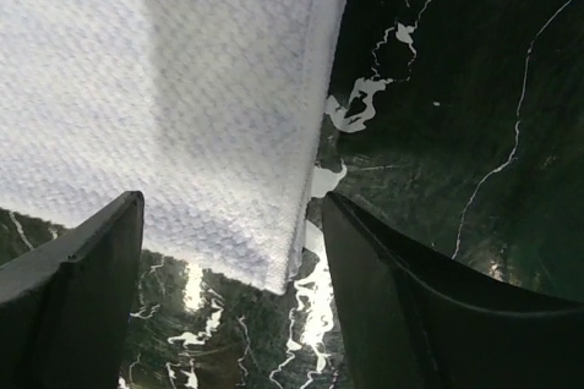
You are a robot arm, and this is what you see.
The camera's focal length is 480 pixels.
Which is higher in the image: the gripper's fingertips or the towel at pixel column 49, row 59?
the towel at pixel column 49, row 59
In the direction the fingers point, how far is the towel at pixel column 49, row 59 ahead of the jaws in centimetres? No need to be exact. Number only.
5
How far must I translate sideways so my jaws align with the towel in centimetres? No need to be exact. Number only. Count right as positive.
-6
